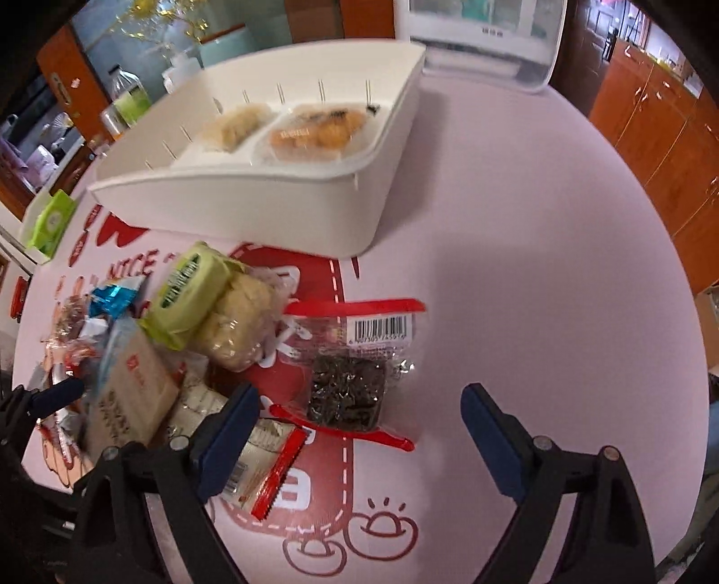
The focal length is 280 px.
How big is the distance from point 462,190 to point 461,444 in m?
0.19

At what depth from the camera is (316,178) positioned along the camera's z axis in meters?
0.10

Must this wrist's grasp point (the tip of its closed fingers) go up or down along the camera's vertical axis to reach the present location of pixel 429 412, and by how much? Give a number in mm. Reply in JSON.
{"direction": "down", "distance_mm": 22}

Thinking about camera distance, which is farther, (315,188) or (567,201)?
(567,201)

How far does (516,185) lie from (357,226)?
16.9cm

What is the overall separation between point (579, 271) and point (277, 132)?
27.8cm

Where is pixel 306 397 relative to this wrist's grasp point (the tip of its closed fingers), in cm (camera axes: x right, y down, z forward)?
(-3.3, 1.5, 2.4)

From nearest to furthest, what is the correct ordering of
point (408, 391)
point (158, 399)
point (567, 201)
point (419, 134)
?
point (158, 399) < point (408, 391) < point (567, 201) < point (419, 134)

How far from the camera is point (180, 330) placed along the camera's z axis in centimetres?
12.4

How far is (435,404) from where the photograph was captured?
14.6cm

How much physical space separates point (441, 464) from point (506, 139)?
1.031 feet

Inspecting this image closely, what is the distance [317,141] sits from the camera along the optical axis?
0.18 metres

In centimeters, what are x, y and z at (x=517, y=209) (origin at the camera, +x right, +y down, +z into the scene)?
(13.2, -8.4, 19.3)

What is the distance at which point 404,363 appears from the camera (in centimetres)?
15.6

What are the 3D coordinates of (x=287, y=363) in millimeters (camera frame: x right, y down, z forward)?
(-44, 33, 161)

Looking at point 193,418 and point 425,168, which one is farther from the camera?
point 425,168

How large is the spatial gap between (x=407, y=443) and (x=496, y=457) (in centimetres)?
7.0

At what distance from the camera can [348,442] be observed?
142 millimetres

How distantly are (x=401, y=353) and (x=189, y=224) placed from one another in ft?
0.62

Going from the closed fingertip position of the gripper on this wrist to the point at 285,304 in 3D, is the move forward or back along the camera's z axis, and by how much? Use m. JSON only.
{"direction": "forward", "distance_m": 0.031}

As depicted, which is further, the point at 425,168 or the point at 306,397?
the point at 425,168

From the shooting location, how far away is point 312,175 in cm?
10.3

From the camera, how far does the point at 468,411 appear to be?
0.10m

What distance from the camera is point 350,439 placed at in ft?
0.47

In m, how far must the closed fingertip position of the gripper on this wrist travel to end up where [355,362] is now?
0.02

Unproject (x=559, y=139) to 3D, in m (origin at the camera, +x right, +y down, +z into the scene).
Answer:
(0.260, -0.223, 0.236)

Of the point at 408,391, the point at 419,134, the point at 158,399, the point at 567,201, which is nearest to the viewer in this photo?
the point at 158,399
